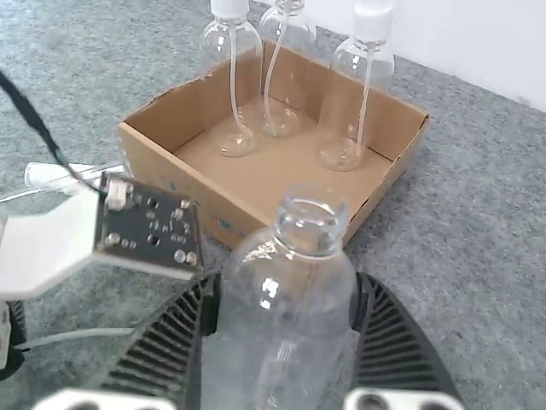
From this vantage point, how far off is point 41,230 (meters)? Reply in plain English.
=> From where the picture was taken, point 41,230 is about 0.143 m away.
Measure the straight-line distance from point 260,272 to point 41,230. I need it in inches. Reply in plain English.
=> distance from point 260,272 to point 41,230 is roughly 3.4 in
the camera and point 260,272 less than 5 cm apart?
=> no
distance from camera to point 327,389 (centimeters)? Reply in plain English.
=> The distance from the camera to point 327,389 is 21.2 cm.
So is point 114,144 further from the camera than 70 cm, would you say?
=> no
